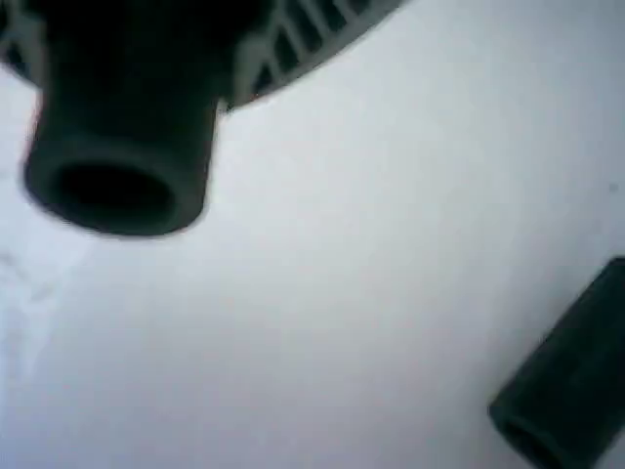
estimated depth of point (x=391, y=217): 19.2 cm
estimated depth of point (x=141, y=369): 19.8 cm
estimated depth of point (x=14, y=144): 17.6 cm
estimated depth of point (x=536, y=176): 19.3 cm
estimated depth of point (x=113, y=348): 19.5 cm
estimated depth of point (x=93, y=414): 20.0 cm
